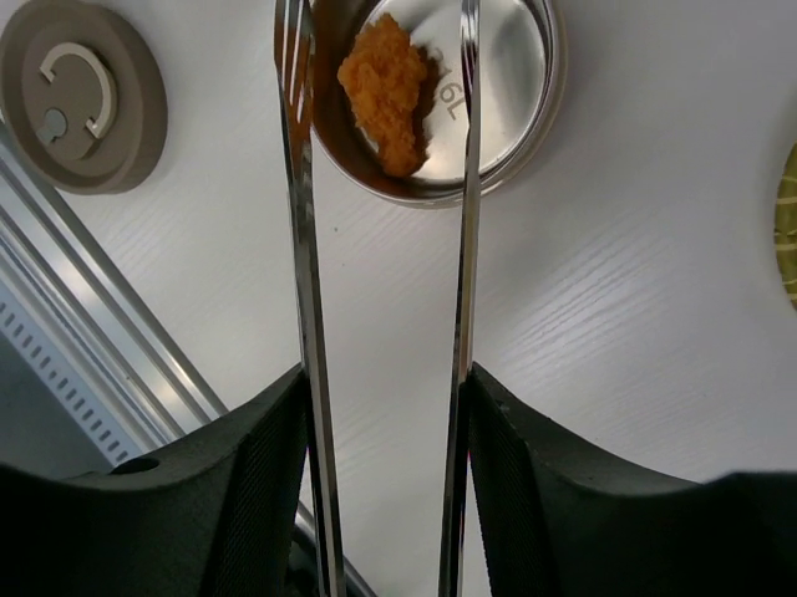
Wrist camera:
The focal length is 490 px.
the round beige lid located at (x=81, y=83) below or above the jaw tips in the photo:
above
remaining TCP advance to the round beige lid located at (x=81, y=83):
21.0cm
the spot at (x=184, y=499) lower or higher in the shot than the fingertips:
lower
